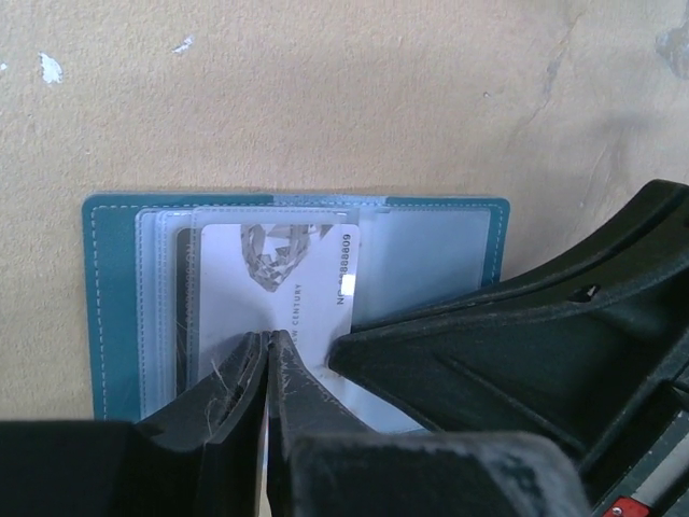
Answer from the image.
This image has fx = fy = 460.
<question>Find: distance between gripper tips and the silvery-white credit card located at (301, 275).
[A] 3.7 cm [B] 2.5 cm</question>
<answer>[B]</answer>
